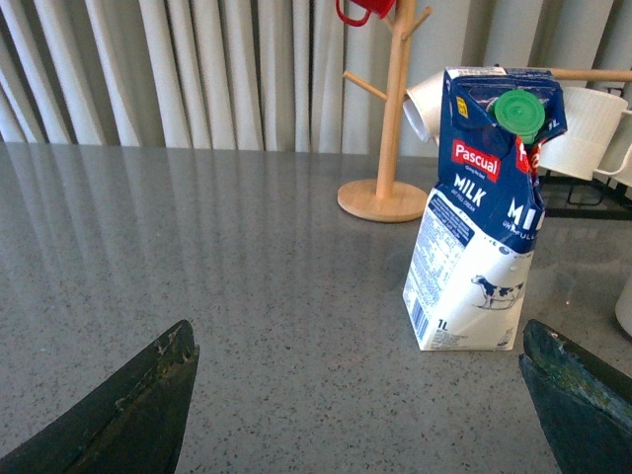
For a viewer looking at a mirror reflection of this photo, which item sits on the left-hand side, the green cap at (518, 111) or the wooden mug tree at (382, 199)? the green cap
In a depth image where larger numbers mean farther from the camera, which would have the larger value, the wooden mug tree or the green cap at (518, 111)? the wooden mug tree
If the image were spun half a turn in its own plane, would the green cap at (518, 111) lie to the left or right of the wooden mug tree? left
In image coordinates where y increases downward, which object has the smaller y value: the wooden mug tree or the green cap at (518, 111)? the green cap
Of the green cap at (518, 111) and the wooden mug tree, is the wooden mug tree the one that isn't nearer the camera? yes
